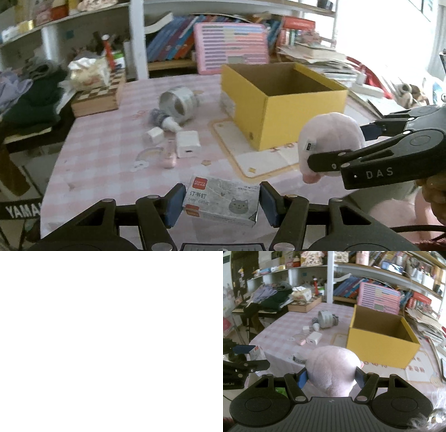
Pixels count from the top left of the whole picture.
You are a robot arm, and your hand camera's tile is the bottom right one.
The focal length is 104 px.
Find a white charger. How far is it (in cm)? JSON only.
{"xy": [314, 337], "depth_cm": 38.6}
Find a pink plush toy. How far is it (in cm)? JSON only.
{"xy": [333, 367], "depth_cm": 10.7}
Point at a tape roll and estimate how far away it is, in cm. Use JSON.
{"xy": [326, 319], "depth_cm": 43.2}
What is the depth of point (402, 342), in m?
0.25
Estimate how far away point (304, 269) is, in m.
0.89
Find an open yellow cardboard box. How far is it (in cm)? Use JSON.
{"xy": [382, 347], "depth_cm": 28.0}
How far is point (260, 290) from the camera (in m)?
0.62
